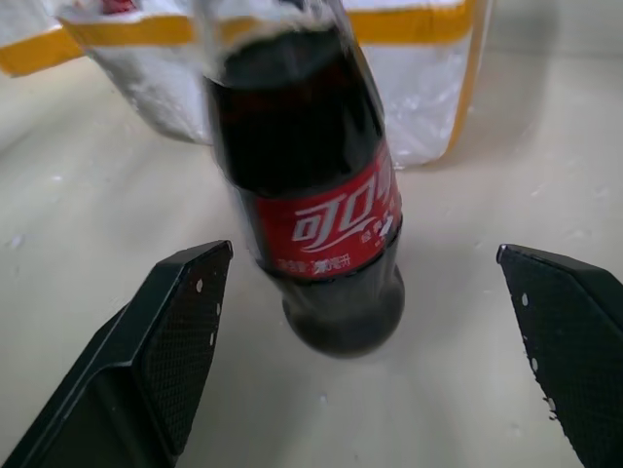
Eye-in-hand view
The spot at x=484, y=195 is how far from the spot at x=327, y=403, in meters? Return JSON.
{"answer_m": 0.141}
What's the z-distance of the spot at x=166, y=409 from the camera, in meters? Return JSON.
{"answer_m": 0.064}
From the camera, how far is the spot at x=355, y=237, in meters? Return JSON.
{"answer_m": 0.113}
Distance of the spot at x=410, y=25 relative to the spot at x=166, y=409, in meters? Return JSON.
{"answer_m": 0.171}
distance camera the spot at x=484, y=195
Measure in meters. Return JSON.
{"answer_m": 0.216}
